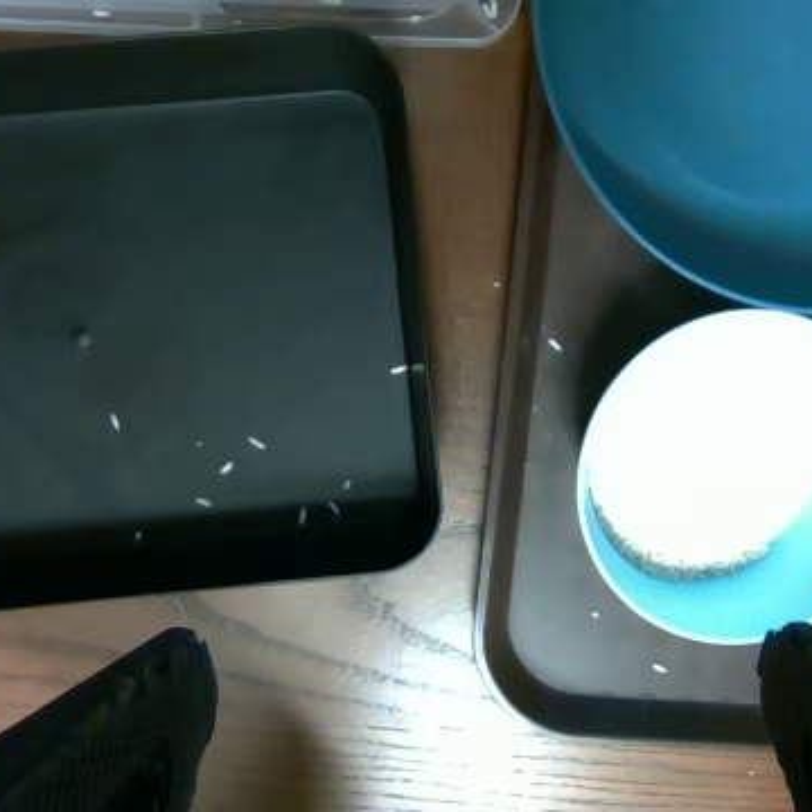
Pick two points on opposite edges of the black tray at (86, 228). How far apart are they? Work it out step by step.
Actual span ≈ 20.4 cm
Edge pixels: (54, 49), (99, 595)
Span in the image = √((99 − 54)² + (595 − 49)²) = 548 px
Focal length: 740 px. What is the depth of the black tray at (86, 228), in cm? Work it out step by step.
Depth = focal length × actual span ÷ span in the image = 740 × 20.4 ÷ 548 = 27.5 cm
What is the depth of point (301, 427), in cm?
29.3
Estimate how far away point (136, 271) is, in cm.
28.2
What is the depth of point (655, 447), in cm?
28.6
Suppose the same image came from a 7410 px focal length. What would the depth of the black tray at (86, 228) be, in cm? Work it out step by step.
Depth = focal length × actual span ÷ span in the image = 7410 × 20.4 ÷ 548 = 275.8 cm
